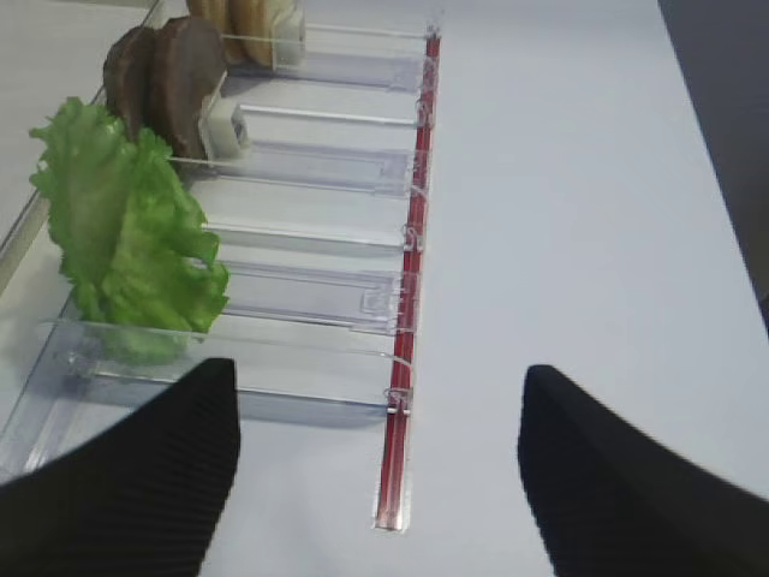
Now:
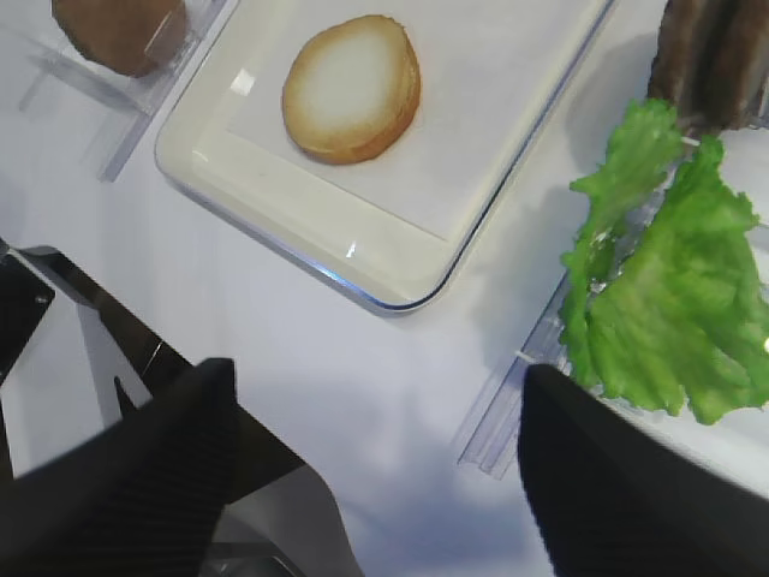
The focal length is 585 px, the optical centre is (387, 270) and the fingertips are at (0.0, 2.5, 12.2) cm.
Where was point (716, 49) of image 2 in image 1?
[148, 95]
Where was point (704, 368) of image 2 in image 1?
[184, 282]
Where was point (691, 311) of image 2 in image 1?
[160, 237]
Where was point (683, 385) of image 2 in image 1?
[181, 314]
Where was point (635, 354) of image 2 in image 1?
[143, 307]
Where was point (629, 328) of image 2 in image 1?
[131, 285]
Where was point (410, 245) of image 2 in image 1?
out of view
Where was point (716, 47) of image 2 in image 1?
[148, 93]
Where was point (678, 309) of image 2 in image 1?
[153, 242]
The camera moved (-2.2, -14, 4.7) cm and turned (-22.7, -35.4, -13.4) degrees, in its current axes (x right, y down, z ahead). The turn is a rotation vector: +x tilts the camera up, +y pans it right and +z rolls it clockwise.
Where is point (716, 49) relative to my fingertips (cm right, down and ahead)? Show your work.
Match in image 1: (148, 95)
Lens distortion: small
Corrected for the turn = (148, 95) rotated by (22.7, 35.4, 13.4) degrees = (605, -220)
Shift in y = -220 - 49 = -269 px
Pixels from centre = -220 - 270 = -490 px
Depth = (focal length * move down - pixels from centre * move ahead) / shift = (585 * (-14) - (-490) * 4.7) / (-269) = (-8190 - (-2303)) / (-269) = -5887 / (-269) = 21.9 cm
Right of the camera = (x - centre x) * depth / focal length = (716 - 387) * 21.9 / 585 = 12.3 cm
Down from the camera = (y - centre y) * depth / focal length = (49 - 270) * 21.9 / 585 = -8.3 cm
From the fingertips = (right, down, depth) - fingertips = (12.3, -8.3, 21.9) - (0.0, 2.5, 12.2) = (12.3, -10.8, 9.7) cm
If I closed now, would that point be between the fingertips? no
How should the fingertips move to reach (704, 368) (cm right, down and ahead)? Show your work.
Match in image 1: (184, 282)
Lens distortion: small
Corrected for the turn = (184, 282) rotated by (22.7, 35.4, 13.4) degrees = (592, 28)
Shift in y = 28 - 368 = -340 px
Pixels from centre = 28 - 270 = -242 px
Depth = (focal length * move down - pixels from centre * move ahead) / shift = (585 * (-14) - (-242) * 4.7) / (-340) = (-8190 - (-1137.4)) / (-340) = -7052.6 / (-340) = 20.7 cm
Right of the camera = (x - centre x) * depth / focal length = (704 - 387) * 20.7 / 585 = 11.2 cm
Down from the camera = (y - centre y) * depth / focal length = (368 - 270) * 20.7 / 585 = 3.5 cm
From the fingertips = (right, down, depth) - fingertips = (11.2, 3.5, 20.7) - (0.0, 2.5, 12.2) = (11.2, 1.0, 8.5) cm
If I closed now, would that point be between the fingertips? no
